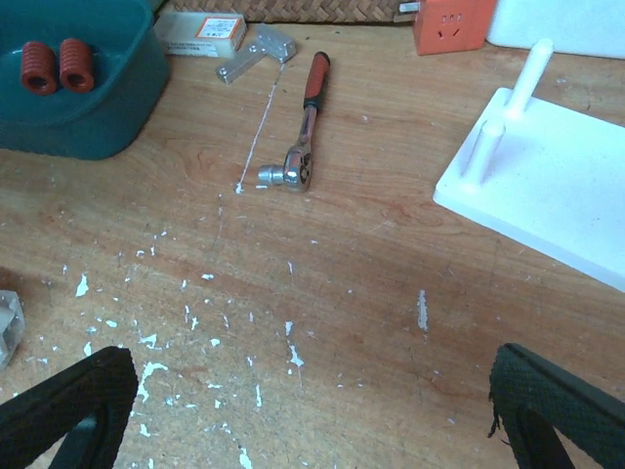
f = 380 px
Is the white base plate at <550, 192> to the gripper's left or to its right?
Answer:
Right, that's it.
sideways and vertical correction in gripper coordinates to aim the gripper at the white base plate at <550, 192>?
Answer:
To center the white base plate at <550, 192> on the tool axis, the gripper moves 6.5 inches right and 0.8 inches down.
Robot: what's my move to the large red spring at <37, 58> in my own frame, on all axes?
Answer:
Approximately 11.2 inches left, 2.3 inches up and 13.6 inches forward.
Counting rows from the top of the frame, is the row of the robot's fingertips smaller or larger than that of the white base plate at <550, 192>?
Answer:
The row number is larger for the robot's fingertips.
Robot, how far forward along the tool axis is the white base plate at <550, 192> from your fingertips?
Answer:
7.1 inches ahead.
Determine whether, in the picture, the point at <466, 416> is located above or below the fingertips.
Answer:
In the picture, the point at <466, 416> is below the fingertips.
